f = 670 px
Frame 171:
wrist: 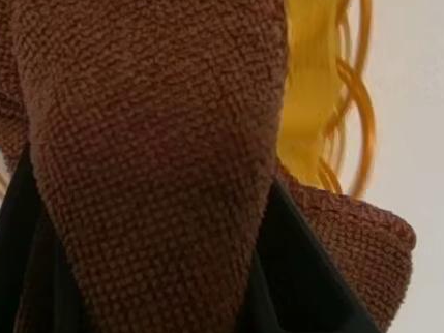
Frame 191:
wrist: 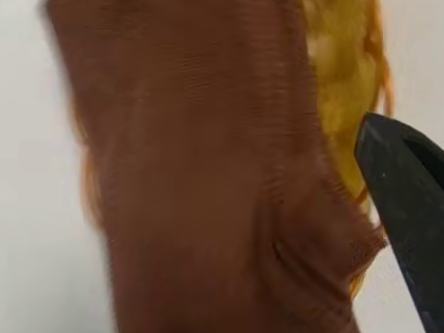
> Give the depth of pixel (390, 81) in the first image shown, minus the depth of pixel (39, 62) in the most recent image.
-103 mm.
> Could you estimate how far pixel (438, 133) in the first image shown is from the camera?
242 mm.
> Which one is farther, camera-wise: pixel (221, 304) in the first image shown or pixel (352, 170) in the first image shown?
Pixel (352, 170) in the first image shown.
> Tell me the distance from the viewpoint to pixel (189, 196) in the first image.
75 mm.
